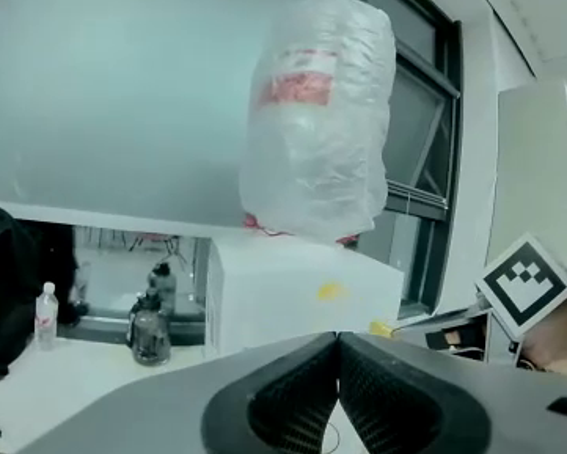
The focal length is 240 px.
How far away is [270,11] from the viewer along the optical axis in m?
0.92

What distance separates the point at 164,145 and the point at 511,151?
190.5 centimetres

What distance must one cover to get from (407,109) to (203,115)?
1279 mm

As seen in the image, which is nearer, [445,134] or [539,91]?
[539,91]

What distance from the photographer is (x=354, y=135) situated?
35.3 cm

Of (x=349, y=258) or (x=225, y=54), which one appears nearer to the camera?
(x=349, y=258)

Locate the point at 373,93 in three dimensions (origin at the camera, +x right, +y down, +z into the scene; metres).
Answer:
(0.155, -0.246, 0.374)

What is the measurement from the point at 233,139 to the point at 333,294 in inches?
33.08

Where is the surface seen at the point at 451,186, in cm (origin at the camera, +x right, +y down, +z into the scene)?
(120.5, -29.8, 142.8)

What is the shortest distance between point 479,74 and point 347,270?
2048 millimetres

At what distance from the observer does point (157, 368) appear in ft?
2.28

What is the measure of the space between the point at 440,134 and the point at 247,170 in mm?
1750

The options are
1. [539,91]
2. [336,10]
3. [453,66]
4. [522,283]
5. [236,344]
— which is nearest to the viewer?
[522,283]

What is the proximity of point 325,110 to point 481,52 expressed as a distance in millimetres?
2054

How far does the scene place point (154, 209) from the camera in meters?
0.91

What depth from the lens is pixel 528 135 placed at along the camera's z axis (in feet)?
3.01

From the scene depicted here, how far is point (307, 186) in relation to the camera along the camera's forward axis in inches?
13.72

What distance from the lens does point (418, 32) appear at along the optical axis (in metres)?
1.36

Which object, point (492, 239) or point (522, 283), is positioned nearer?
point (522, 283)

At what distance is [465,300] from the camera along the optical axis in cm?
128.0

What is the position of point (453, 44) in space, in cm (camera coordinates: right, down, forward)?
(139.3, -161.4, 139.6)

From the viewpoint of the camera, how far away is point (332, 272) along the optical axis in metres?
0.33

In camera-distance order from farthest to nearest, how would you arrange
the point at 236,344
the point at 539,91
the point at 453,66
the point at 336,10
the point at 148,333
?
the point at 453,66, the point at 539,91, the point at 148,333, the point at 336,10, the point at 236,344
